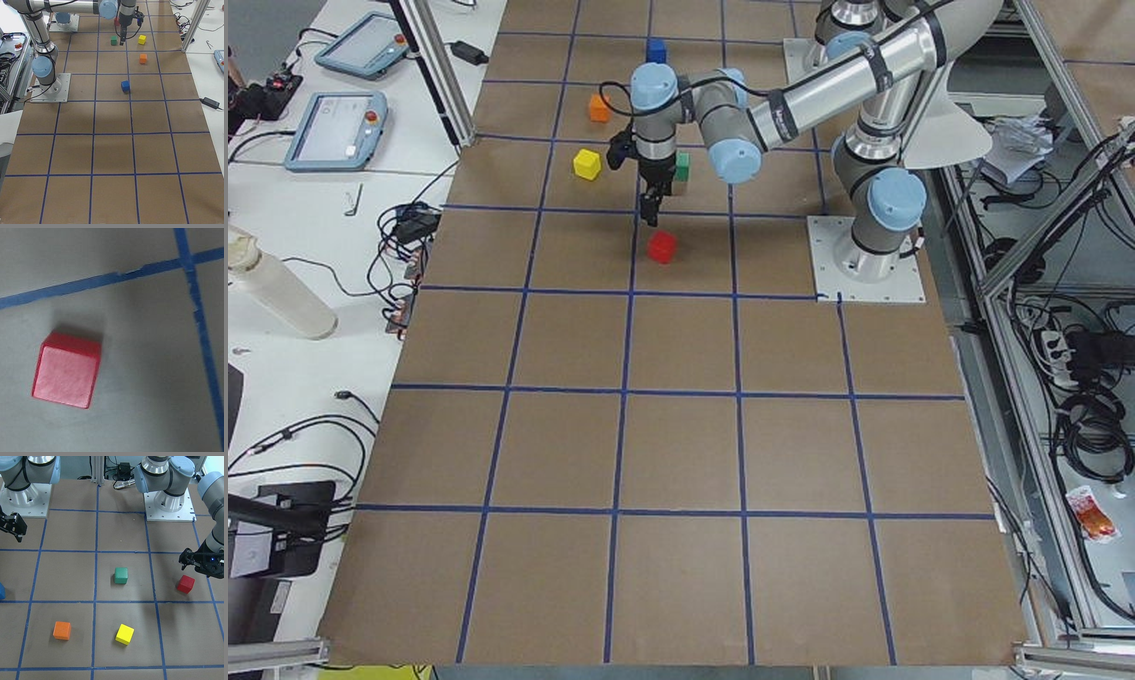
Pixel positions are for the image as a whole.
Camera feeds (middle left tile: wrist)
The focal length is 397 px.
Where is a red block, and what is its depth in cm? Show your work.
Location: (66, 371)
Edge pixels: (38, 360), (98, 372)
Apparent size = sqrt((98 - 38)**2 + (372 - 360)**2) = 61 px
Physical size ~ 4.3 cm
Depth = focal length * physical size / apparent size = 397 * 4.3 / 61 = 28.0 cm
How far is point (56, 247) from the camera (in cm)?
29.1
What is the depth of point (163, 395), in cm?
31.6
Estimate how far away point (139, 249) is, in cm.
29.3
